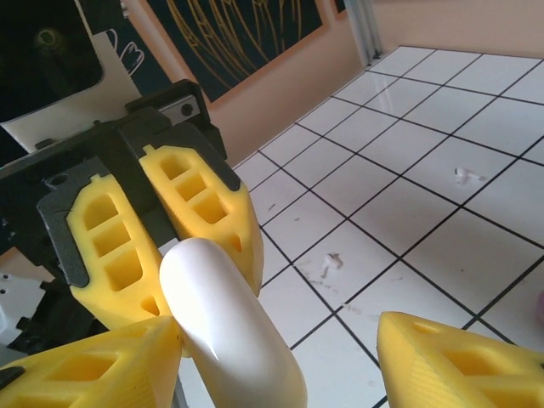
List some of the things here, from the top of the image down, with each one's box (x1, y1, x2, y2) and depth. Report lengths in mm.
small white plastic piece: [455, 167, 485, 184], 433 mm
small white plastic piece: [320, 253, 343, 279], 430 mm
pink object: [536, 292, 544, 326], 281 mm

